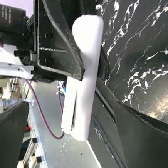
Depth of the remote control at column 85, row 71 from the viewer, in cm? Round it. 15 centimeters
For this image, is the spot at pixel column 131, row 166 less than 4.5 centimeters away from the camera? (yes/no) No
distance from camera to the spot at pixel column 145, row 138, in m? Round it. 0.09 meters
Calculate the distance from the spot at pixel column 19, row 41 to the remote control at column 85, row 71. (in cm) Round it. 16 centimeters
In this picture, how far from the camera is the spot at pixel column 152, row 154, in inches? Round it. 3 inches
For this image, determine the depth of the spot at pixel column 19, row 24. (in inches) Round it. 9 inches
